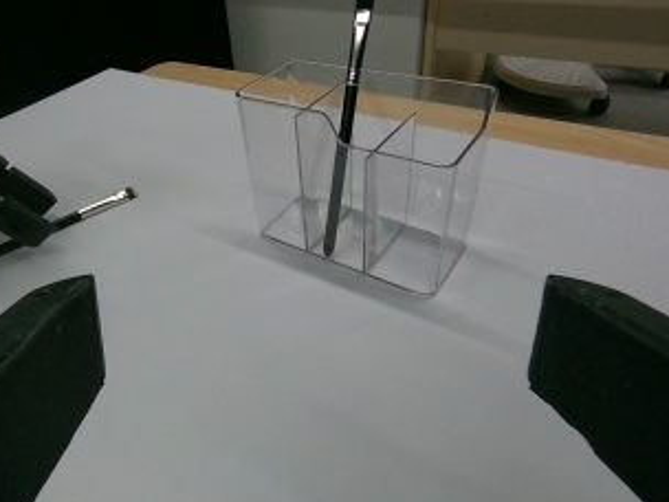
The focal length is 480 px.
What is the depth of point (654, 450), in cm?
7.1
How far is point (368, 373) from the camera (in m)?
0.238
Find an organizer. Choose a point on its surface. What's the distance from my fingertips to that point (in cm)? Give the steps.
Where the fingertips would meet: pixel (309, 291), depth ≈ 11.2 cm
Organizer: pixel (414, 168), depth ≈ 22.4 cm
Ahead = object depth - fingertip depth = 22.4 - 11.2 = 11.2 cm
Right of the fingertips ≈ 5.8 cm
Down from the fingertips ≈ -5.1 cm
Straight-line distance = sqrt(ahead^2 + right^2 + down^2) = sqrt(11.2^2 + 5.8^2 + (-5.1)^2) = 13.6 cm
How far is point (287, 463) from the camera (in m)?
0.208
